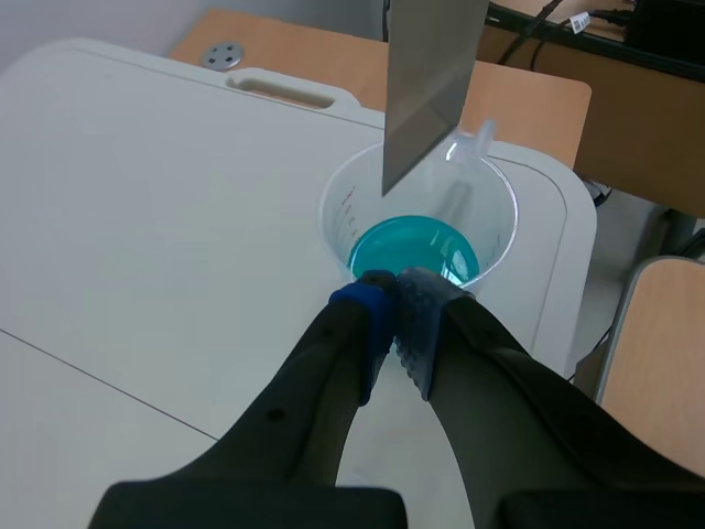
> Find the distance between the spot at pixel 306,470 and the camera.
~6.4 cm
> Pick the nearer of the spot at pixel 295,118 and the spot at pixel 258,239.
the spot at pixel 258,239
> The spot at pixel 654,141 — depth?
~79.4 cm
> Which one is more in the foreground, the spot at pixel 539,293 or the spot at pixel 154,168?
the spot at pixel 539,293
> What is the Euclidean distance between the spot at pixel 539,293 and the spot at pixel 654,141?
~72.2 cm
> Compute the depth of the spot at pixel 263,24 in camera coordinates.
~79.8 cm
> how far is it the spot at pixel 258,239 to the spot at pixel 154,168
~12.3 cm
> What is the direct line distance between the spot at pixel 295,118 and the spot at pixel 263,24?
~54.8 cm
